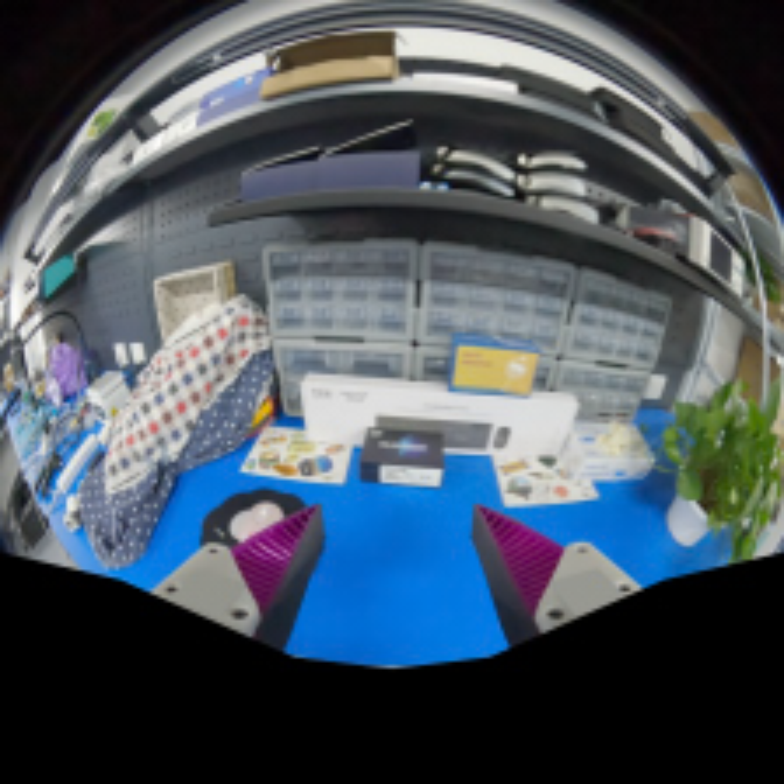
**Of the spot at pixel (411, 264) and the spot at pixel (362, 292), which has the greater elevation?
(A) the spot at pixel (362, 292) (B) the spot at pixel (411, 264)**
B

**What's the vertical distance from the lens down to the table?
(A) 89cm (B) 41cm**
B

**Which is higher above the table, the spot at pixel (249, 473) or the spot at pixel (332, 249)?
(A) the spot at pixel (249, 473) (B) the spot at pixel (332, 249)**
B

